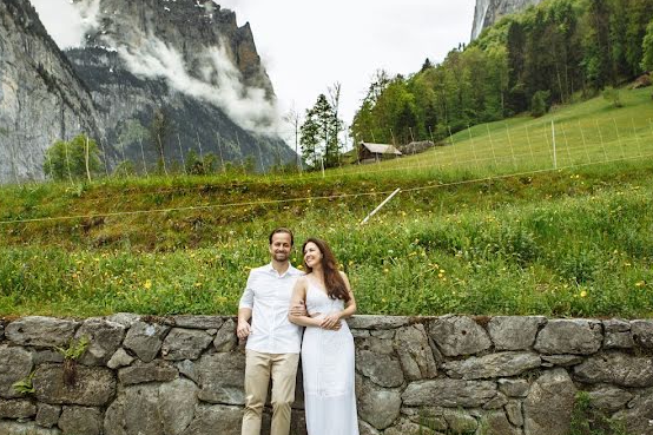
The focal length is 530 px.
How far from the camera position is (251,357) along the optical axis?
530cm

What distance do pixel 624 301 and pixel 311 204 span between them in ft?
28.9

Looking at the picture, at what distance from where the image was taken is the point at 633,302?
5809 mm

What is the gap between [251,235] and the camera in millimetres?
11362

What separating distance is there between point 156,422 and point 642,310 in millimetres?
5407

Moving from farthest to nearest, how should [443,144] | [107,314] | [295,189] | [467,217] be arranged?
[443,144] > [295,189] > [467,217] > [107,314]

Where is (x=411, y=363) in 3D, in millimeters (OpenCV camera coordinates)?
(908, 1546, 5654)

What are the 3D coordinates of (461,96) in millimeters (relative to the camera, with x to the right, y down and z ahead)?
(19173, -17315, 74167)

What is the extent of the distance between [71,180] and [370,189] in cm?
931

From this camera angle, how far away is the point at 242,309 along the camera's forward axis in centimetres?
550

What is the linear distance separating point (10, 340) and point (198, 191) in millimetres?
8860

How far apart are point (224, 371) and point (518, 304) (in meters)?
3.31

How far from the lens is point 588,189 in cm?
1326

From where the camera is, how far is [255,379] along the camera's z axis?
5.26m

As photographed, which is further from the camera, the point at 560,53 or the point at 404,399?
the point at 560,53

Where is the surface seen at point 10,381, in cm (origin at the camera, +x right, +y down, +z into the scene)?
(-362, 187, 611)

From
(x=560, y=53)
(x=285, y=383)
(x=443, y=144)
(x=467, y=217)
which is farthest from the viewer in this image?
(x=560, y=53)

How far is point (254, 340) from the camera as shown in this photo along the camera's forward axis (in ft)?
17.7

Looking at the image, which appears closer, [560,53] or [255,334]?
[255,334]

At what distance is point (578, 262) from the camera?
23.0 ft

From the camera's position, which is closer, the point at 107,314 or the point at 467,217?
the point at 107,314

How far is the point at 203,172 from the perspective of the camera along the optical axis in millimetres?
19008

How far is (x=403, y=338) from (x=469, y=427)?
110 cm
